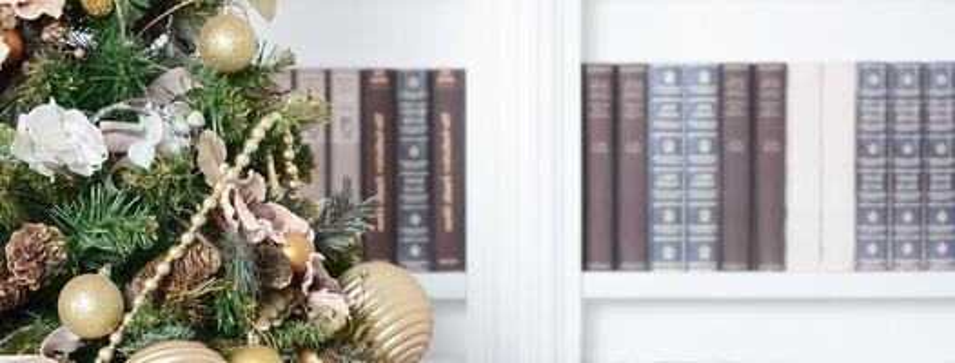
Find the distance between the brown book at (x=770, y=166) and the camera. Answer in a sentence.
That's 7.9ft.
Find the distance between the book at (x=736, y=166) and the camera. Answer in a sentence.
That's 7.9ft.
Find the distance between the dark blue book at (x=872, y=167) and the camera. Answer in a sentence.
That's 7.9ft.
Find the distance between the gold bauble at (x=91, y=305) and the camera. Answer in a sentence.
That's 5.8ft.
